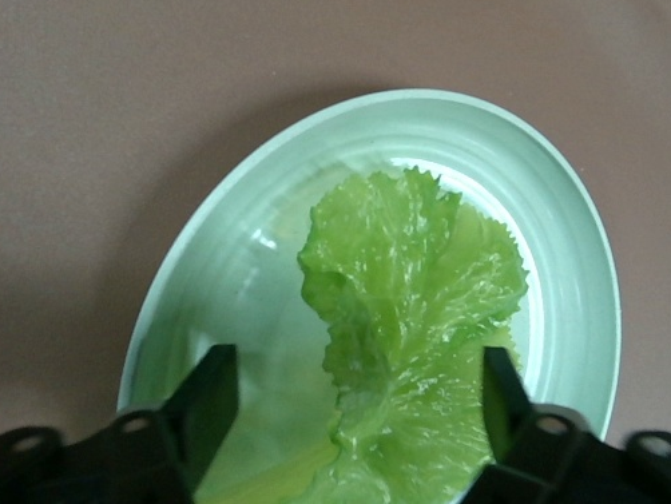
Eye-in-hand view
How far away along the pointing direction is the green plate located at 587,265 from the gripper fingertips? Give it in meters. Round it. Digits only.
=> 0.06
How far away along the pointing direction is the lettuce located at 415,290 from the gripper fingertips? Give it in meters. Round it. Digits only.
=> 0.02
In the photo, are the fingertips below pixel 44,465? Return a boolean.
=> False
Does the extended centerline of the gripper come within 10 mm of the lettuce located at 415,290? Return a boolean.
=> False
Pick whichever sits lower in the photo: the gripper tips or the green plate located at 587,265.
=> The gripper tips
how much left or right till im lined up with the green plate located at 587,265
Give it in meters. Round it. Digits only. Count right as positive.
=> 0.09
